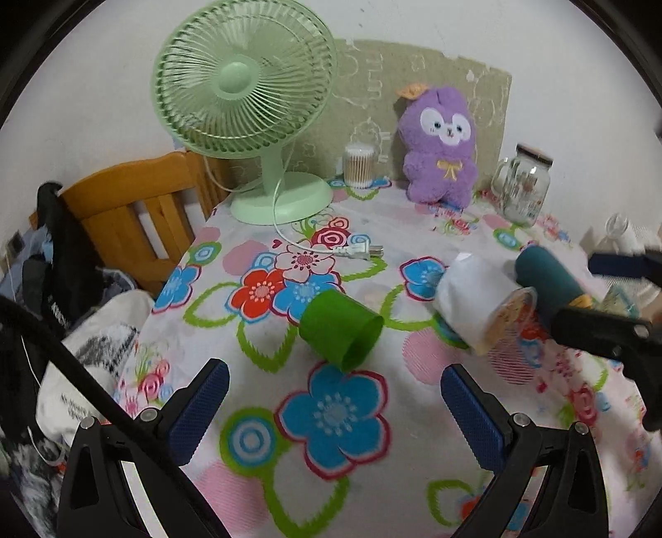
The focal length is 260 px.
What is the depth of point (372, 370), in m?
0.200
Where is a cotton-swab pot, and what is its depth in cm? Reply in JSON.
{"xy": [358, 166], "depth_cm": 41.2}
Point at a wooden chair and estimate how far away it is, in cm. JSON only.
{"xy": [137, 207], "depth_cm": 48.5}
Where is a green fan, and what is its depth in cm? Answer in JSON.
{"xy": [248, 104], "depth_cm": 20.4}
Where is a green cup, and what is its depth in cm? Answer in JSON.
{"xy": [340, 330], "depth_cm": 17.4}
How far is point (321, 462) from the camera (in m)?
0.149
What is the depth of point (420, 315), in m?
0.237
